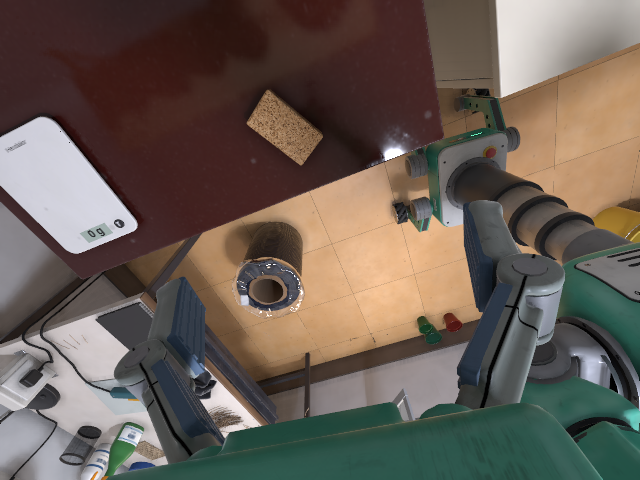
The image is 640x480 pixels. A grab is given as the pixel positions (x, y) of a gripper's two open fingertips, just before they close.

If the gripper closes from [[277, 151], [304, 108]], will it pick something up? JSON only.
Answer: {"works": true}

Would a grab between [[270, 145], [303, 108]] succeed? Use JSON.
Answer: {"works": true}

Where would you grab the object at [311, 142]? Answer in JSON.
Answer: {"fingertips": [[272, 148], [301, 105]]}

